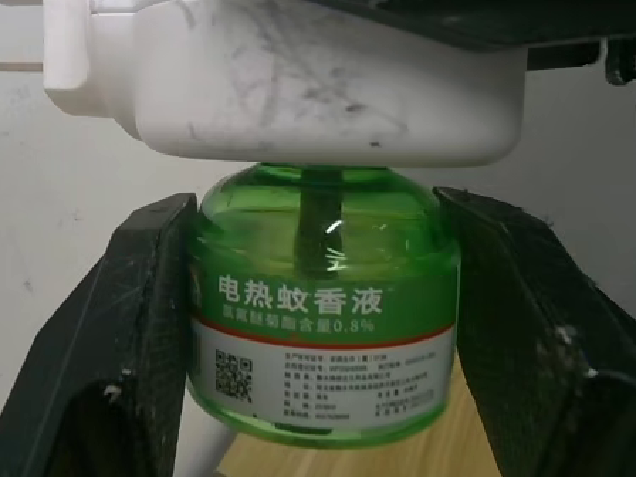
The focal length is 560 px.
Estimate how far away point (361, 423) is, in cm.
7.3
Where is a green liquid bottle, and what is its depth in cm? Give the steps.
Location: (315, 311)
Opposite edges: (189, 303), (457, 310)
Apparent span = sqrt((457 - 189)**2 + (310 - 303)**2) = 268 px
True span ~ 3.6 cm
Distance = focal length * true span / apparent span = 560 * 3.6 / 268 = 7.5 cm
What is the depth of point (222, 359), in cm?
7.5
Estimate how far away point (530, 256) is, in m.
0.068
